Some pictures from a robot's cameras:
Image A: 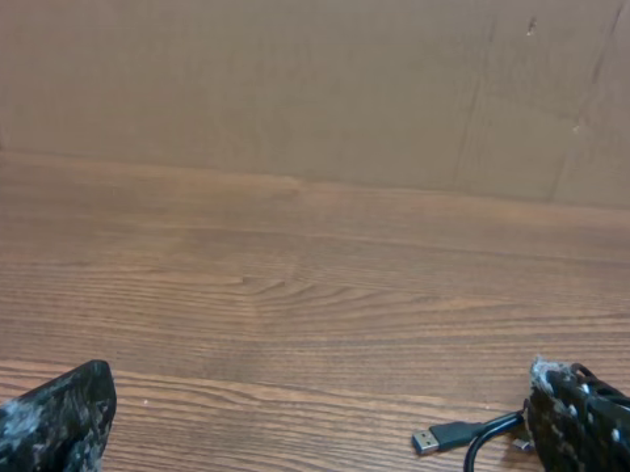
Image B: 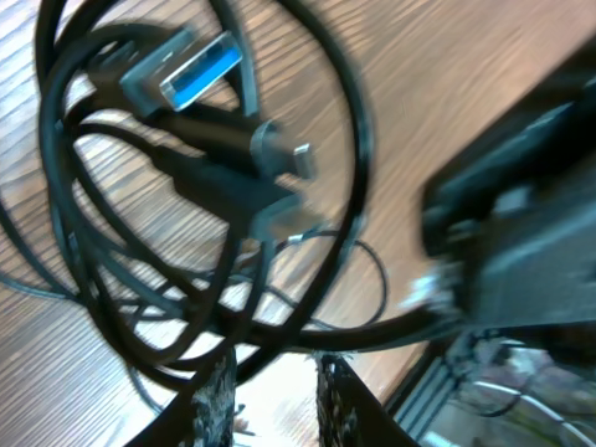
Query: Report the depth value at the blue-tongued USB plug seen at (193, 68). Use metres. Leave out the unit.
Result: 0.09
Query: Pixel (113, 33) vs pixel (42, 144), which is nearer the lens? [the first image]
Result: pixel (113, 33)
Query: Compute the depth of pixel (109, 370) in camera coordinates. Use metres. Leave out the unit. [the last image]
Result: 0.26
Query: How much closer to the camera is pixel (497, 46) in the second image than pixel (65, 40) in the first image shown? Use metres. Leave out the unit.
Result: 0.09
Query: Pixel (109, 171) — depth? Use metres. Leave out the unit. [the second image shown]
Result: 0.25
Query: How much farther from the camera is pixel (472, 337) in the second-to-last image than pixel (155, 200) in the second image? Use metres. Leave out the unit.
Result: 0.08
